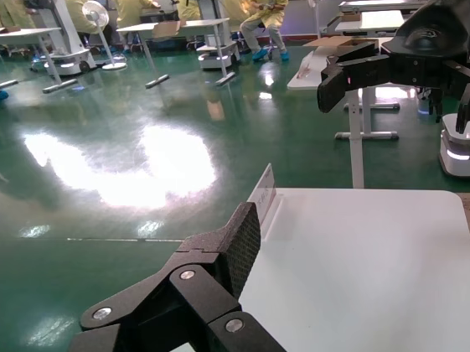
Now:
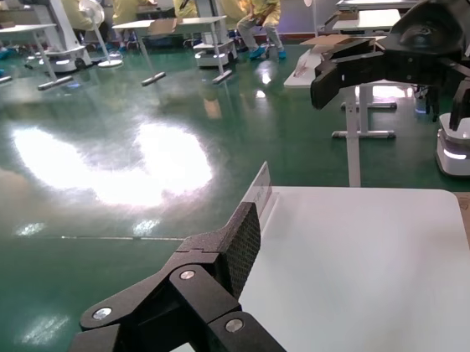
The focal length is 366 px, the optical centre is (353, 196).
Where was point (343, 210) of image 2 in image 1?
[347, 212]
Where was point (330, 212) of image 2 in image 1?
[334, 214]
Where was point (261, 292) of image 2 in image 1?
[266, 293]
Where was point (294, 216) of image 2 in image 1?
[298, 218]
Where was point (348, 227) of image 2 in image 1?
[353, 229]
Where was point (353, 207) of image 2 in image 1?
[357, 208]
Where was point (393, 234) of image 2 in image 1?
[397, 235]
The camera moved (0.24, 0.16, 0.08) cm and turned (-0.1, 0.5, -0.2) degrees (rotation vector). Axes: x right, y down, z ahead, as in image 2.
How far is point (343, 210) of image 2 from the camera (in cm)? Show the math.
Match in image 1: (347, 212)
Lens distortion: small
Without the rotation = (347, 212) rotated by (0.1, -0.5, 0.2) degrees = (344, 211)
Disparity in x = 344 - 343 = 1 px, too small to triangulate
Depth by eye ≈ 89.4 cm
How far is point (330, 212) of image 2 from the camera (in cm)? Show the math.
Match in image 1: (334, 214)
Lens distortion: small
Without the rotation = (334, 214) rotated by (0.1, -0.5, 0.2) degrees = (331, 213)
Disparity in x = 331 - 330 = 1 px, too small to triangulate
Depth by eye ≈ 89.0 cm
